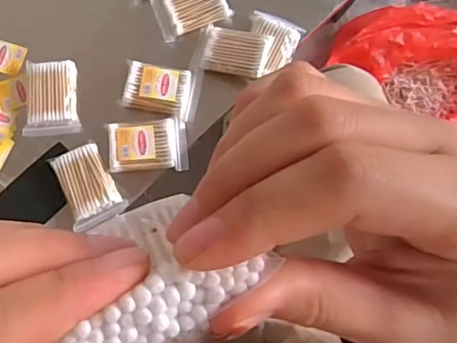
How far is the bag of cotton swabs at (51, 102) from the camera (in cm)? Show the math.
Opposite edges: (51, 61), (51, 135)
Real size ≈ 8.8 cm
Apparent size = 135 - 61 = 74 px
Focal length ≈ 510 px
Depth = focal length × real size / apparent size = 510 × 8.8 / 74 = 60.6 cm
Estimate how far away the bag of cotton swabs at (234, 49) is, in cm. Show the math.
Opposite edges: (200, 46), (268, 60)
Real size ≈ 8.1 cm
Apparent size = √((268 - 200)² + (60 - 46)²) = 69 px
Depth = focal length × real size / apparent size = 510 × 8.1 / 69 = 59.9 cm
